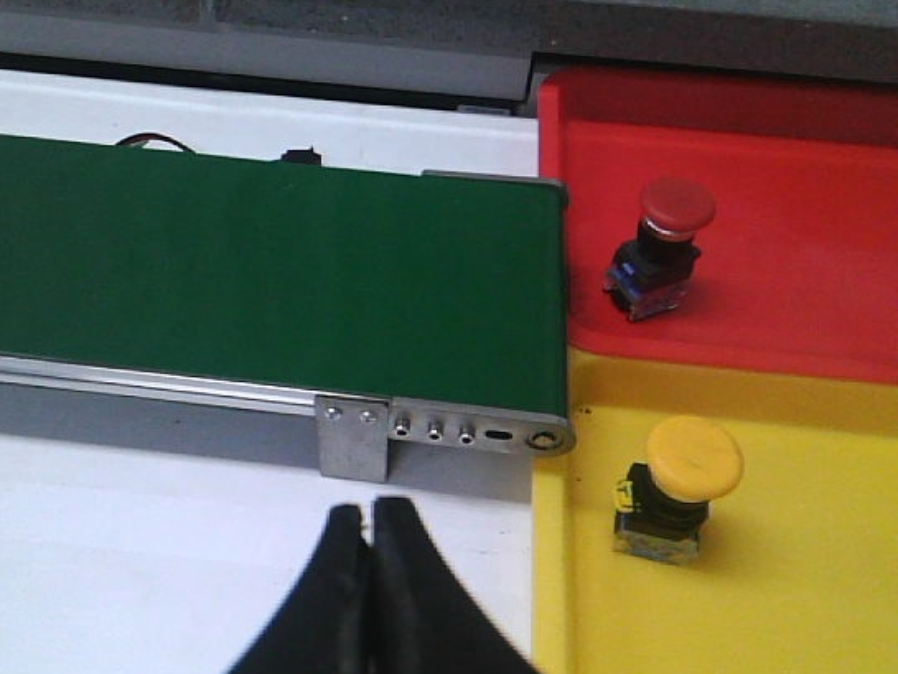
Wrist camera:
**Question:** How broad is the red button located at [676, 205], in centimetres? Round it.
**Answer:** Something like 3 cm.

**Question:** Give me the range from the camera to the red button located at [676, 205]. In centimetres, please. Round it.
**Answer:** The red button located at [676, 205] sits about 41 cm away.

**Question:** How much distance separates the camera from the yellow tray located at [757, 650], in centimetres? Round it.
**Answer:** It's roughly 35 cm from the lens.

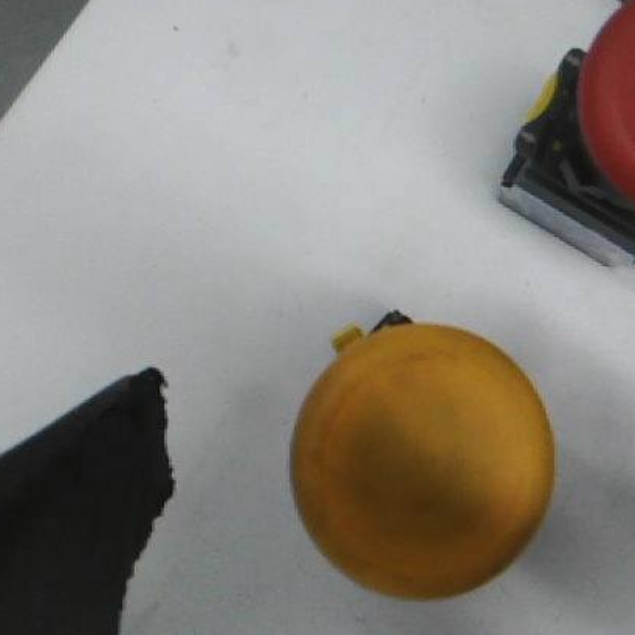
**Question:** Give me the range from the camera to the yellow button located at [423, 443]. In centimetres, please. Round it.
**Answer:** The yellow button located at [423, 443] sits about 11 cm away.

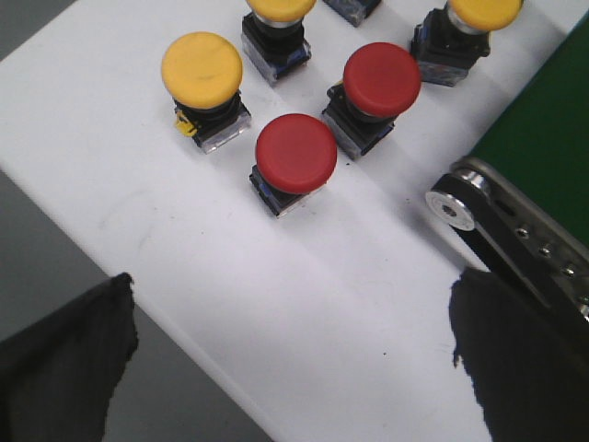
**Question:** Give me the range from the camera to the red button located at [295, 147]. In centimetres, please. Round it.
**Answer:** The red button located at [295, 147] sits about 21 cm away.

